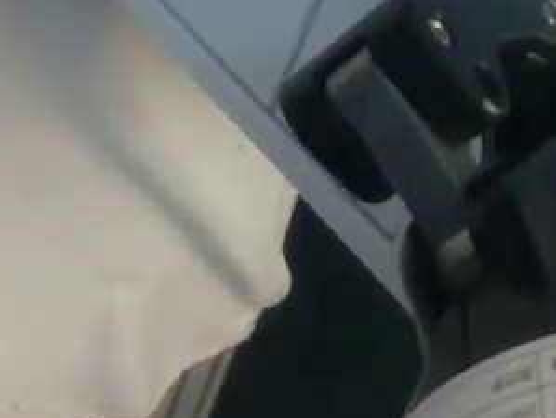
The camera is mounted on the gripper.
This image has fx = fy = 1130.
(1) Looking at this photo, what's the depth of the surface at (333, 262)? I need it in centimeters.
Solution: 109.7 cm
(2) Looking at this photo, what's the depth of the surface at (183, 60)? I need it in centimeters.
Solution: 50.4 cm
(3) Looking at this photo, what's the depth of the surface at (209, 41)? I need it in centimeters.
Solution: 49.0 cm
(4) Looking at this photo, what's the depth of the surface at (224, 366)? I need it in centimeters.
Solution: 110.8 cm
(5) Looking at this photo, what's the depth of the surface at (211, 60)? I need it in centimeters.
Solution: 48.6 cm
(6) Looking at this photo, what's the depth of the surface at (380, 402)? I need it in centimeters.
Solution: 118.4 cm
